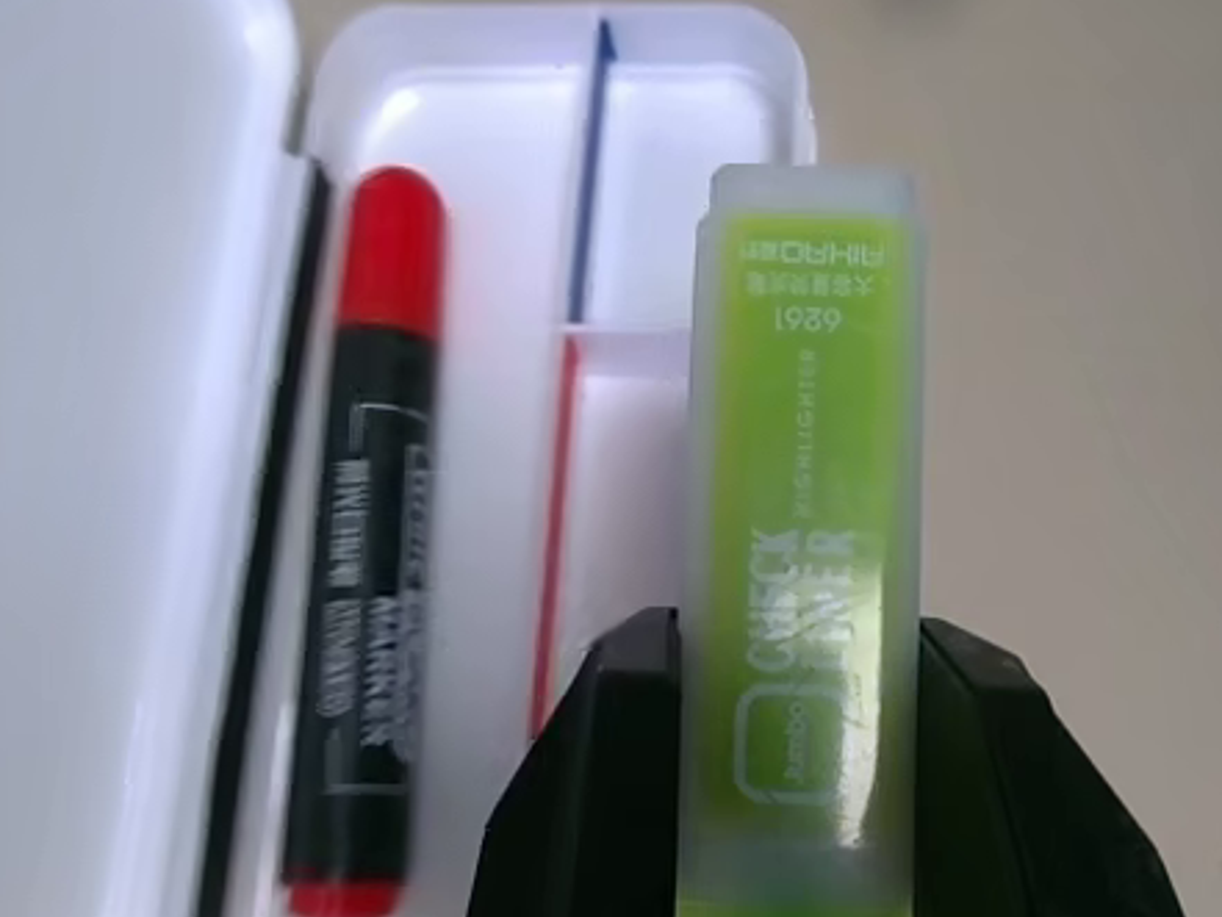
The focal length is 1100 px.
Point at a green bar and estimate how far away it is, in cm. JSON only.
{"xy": [804, 536], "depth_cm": 10.7}
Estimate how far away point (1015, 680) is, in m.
0.103
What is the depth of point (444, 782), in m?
0.170
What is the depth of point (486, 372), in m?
0.186
